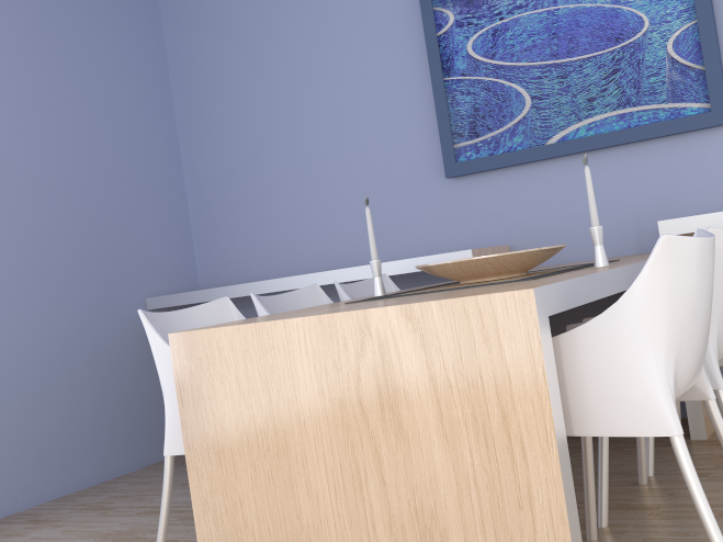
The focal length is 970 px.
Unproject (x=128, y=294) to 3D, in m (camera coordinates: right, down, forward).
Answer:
(-1.18, 0.12, 4.90)

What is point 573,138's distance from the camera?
4.30m

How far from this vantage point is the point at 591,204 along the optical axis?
2.97 meters

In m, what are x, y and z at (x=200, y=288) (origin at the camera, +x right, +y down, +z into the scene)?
(-0.90, 0.10, 5.42)

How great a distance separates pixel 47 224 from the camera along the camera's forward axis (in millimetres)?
4480

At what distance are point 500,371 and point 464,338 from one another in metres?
0.11

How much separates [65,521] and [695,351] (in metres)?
2.62

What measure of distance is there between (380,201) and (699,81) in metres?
1.58

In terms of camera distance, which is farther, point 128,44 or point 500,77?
point 128,44

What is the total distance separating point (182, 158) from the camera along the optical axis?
5.41 metres

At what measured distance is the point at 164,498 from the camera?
2.78m

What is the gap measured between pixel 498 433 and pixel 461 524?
0.76 ft

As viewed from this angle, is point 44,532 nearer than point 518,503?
No

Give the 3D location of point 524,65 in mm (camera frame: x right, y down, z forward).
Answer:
(729, -921, 4384)

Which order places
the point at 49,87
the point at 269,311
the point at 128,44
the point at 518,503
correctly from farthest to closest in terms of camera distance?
1. the point at 128,44
2. the point at 49,87
3. the point at 269,311
4. the point at 518,503

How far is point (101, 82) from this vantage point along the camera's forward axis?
4.92m

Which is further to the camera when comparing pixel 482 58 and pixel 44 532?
pixel 482 58

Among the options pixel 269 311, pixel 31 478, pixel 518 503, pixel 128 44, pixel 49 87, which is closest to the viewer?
pixel 518 503

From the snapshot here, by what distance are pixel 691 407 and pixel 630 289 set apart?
5.99 feet

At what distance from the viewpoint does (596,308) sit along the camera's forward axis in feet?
14.4

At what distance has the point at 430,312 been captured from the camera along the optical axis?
2.18m

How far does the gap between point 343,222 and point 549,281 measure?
2660mm

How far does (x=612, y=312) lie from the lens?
84.8 inches
